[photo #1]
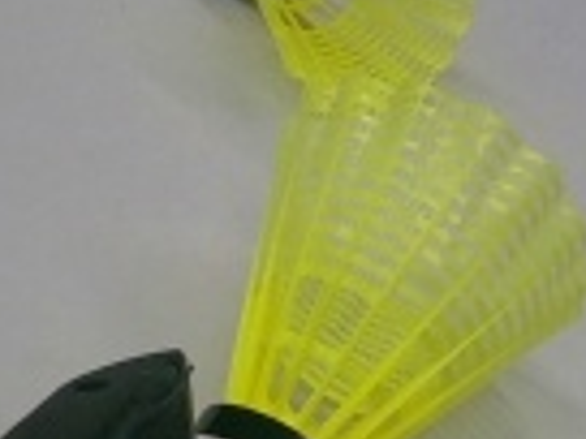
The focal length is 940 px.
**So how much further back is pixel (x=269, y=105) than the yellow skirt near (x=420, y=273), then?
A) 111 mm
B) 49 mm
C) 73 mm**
A

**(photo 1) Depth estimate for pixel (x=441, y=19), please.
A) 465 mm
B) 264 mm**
B

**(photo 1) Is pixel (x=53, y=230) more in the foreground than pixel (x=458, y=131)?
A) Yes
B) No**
B

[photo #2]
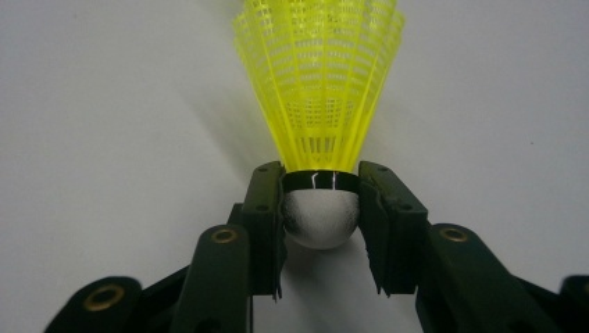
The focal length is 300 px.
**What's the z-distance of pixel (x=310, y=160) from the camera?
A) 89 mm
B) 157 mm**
A

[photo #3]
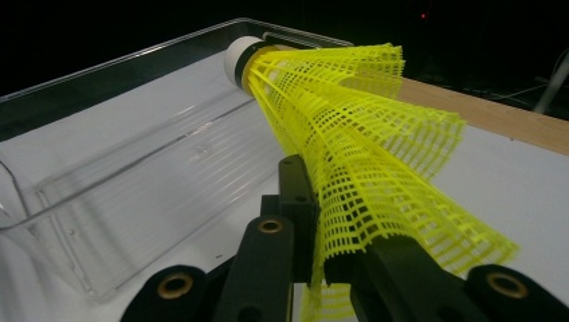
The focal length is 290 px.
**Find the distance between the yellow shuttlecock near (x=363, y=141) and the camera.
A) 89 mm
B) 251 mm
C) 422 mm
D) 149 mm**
A

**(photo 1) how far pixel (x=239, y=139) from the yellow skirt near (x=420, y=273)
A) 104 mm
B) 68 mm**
A

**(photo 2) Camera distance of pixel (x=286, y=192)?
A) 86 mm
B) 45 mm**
A

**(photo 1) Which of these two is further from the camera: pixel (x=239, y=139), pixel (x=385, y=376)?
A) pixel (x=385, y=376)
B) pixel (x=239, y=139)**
B

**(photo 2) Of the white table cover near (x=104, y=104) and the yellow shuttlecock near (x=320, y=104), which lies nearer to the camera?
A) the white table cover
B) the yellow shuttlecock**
B

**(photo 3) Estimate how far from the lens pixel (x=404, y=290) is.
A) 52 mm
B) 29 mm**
A

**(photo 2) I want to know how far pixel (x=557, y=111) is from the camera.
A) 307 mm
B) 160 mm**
B

